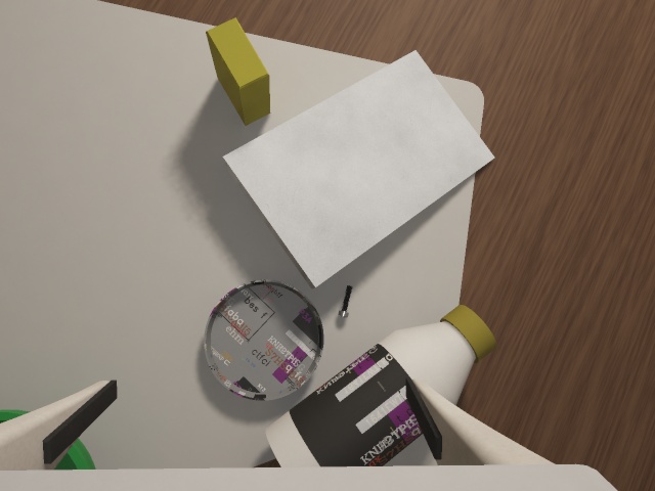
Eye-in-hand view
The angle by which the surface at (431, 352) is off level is 36°.
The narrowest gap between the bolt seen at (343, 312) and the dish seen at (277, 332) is 1.2cm.
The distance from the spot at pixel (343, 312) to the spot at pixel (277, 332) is 4.0cm.
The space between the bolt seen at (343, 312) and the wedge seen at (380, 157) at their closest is 1.0cm.
